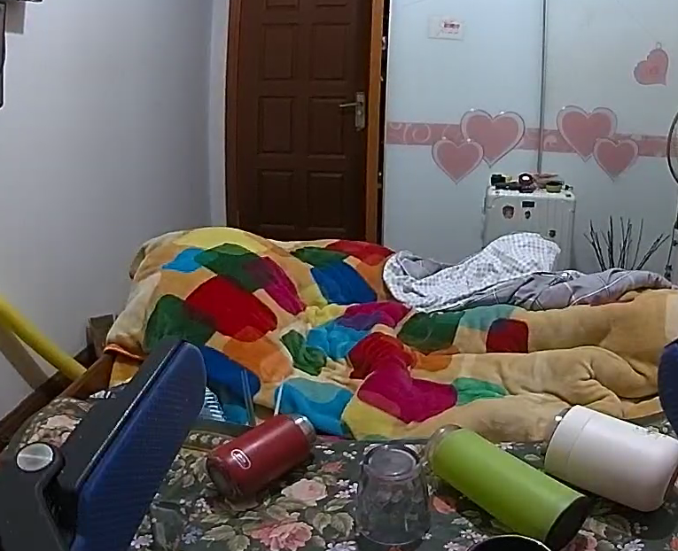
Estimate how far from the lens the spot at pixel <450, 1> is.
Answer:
209.5 cm.
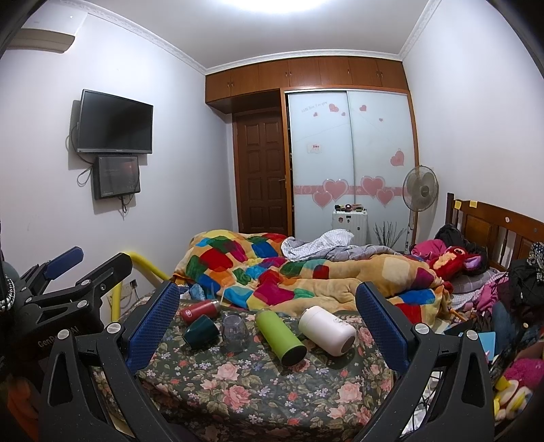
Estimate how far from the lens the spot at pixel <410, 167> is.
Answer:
186.6 cm.
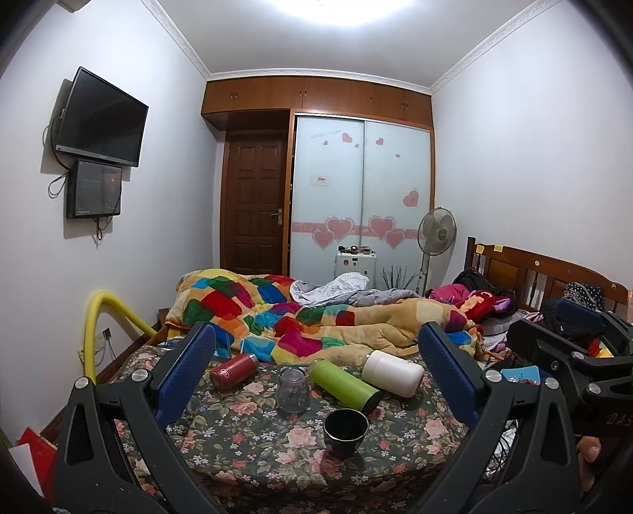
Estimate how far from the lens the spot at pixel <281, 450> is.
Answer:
32.7 cm.
